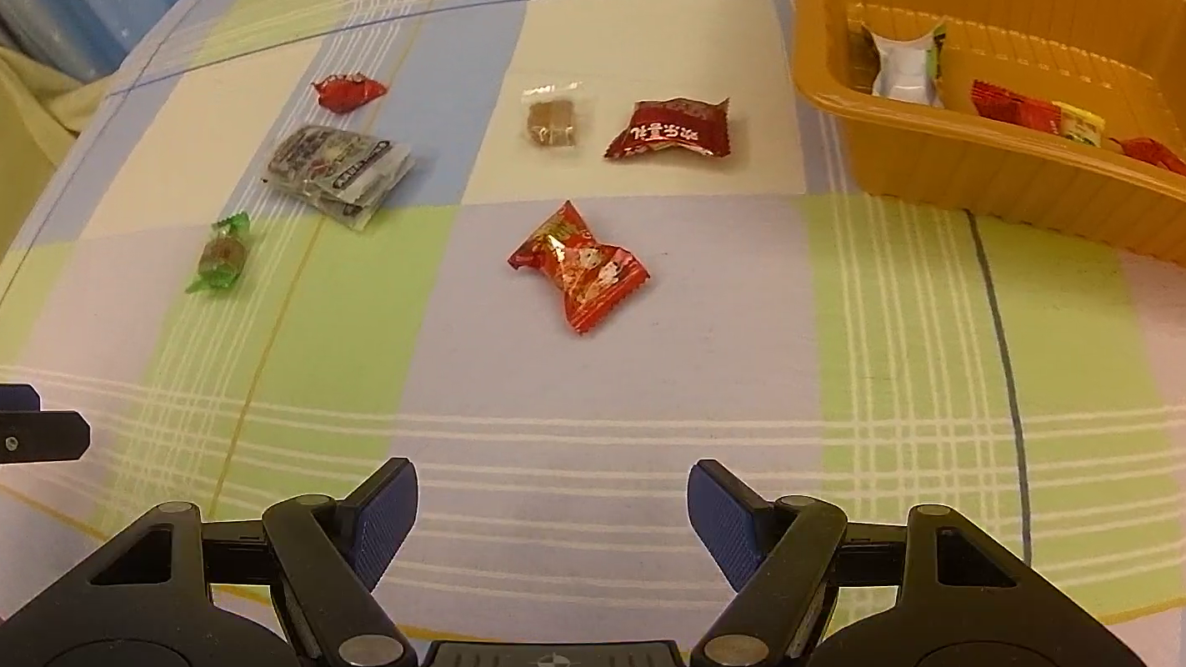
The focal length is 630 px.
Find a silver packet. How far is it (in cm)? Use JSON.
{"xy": [337, 164], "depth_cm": 26.9}
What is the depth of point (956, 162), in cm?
18.0
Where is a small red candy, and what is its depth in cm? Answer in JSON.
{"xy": [349, 88], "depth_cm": 31.6}
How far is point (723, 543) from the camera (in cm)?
10.9
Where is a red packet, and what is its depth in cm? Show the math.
Pixel: (670, 130)
Edge pixels: (625, 129), (729, 127)
Apparent size = √((729 - 625)² + (129 - 127)²) = 104 px
Physical size ≈ 4.3 cm
Distance = focal length · physical size / apparent size = 630 · 4.3 / 104 = 26.0 cm
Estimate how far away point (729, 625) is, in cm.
6.1
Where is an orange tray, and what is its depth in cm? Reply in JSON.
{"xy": [830, 21], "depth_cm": 20.8}
